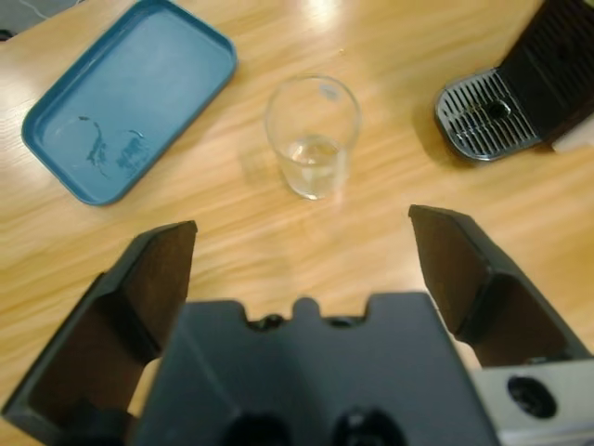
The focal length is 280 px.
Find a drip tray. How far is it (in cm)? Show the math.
Pixel: (485, 125)
Opposite edges: (458, 81), (503, 155)
Apparent span = √((503 - 458)² + (155 - 81)²) = 87 px
Real span ≈ 8.2 cm
Distance from the camera = focal length × real span / apparent span = 280 × 8.2 / 87 = 26.4 cm
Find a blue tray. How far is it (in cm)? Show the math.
Pixel: (141, 84)
Opposite edges: (55, 175), (201, 21)
Apparent span = √((201 - 55)² + (175 - 21)²) = 212 px
Real span ≈ 24.2 cm
Distance from the camera = focal length × real span / apparent span = 280 × 24.2 / 212 = 32.0 cm
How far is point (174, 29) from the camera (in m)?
0.33
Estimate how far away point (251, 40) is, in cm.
31.8
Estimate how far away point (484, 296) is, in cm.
7.5
